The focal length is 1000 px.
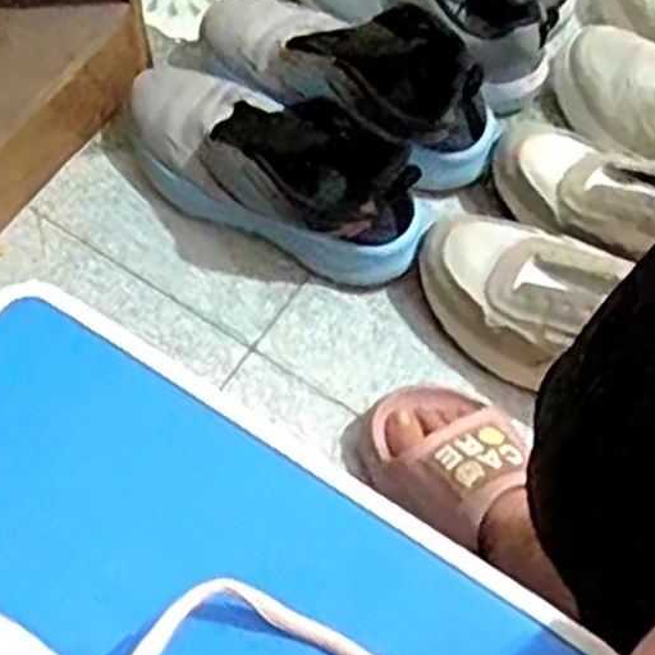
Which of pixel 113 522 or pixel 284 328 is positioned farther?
pixel 284 328

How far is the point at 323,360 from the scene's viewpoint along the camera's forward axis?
820mm

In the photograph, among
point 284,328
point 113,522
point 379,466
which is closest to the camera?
point 113,522

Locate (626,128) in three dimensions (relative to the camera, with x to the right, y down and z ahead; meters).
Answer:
(0.256, -0.171, 0.867)

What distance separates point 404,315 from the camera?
2.738 ft

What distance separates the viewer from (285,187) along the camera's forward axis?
30.71 inches

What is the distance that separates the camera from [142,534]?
310 millimetres

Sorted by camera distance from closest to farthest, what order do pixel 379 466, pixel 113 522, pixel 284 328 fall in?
pixel 113 522
pixel 379 466
pixel 284 328

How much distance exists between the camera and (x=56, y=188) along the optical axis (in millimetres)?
879

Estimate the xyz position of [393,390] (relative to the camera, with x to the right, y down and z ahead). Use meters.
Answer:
(0.052, 0.050, 0.803)

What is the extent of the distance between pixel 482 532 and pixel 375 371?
190 millimetres

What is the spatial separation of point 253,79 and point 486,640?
0.670 metres

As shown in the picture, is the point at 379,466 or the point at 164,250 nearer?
the point at 379,466

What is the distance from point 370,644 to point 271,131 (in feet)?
1.842

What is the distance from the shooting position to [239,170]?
31.58 inches

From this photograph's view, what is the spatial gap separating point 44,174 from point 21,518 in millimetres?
607

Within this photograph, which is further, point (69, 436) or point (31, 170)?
point (31, 170)

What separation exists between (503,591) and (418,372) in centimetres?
51.9

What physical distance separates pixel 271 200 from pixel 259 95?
105 millimetres

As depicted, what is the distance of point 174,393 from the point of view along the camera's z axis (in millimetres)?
328

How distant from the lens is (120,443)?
0.323 m

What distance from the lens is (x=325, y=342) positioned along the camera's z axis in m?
0.826

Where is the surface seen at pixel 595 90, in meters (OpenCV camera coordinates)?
(0.232, -0.206, 0.877)
